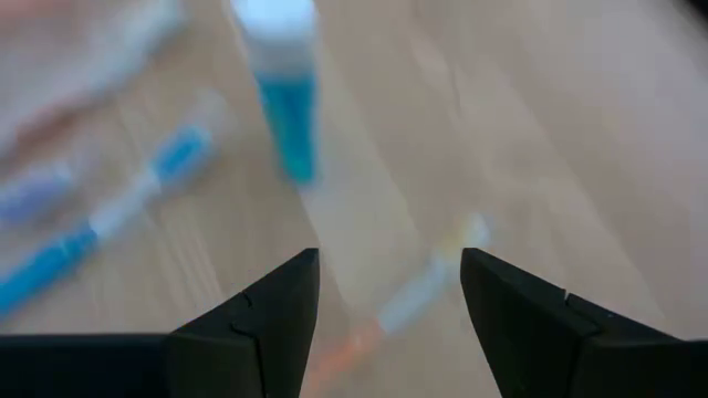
- Which one is less deep in the scene, the point at (683, 117) or the small blue bottle at (281, 100)?
- The small blue bottle at (281, 100).
- camera to the point at (217, 259) distance pls
- ~6.4 in.
- Which is further into the scene, the point at (429, 375) or the point at (146, 27)?
- The point at (146, 27).
- how far away is the point at (168, 315) from the camera in this shot
- ~6.0 in.
- Range to the point at (445, 258)?
- ~6.8 in.
- How far from the camera would you say the point at (122, 234) is?
- ~6.3 in.
